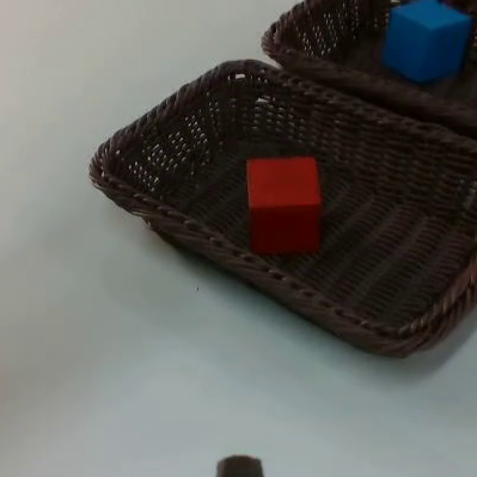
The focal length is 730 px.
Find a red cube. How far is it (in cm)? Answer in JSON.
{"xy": [285, 194], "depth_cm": 50.0}
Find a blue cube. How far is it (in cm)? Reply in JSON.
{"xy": [426, 38], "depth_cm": 61.8}
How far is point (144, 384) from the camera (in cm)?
47.7
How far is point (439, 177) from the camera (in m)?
0.53
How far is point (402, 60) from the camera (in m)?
0.65
